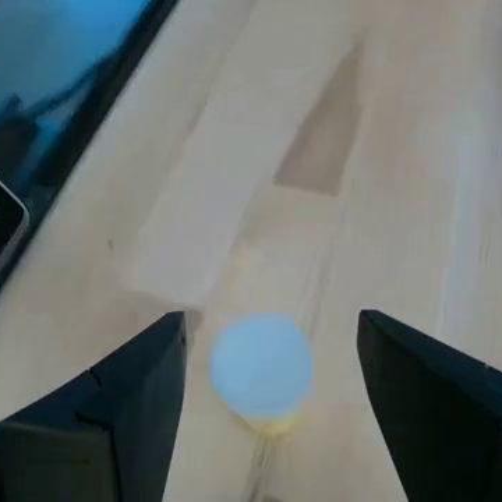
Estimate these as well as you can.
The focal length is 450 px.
Up or down, and how much, to bring the fingers in line with the upright yellow bottle at pixel 261,373 in the wrist camera picture? Answer in a sentence.
Moving 1.3 centimeters down aligns it.
How far to the left or right of where the gripper is pointing is the upright yellow bottle at pixel 261,373? Answer in a sentence.
It comes to 0.4 centimeters left.
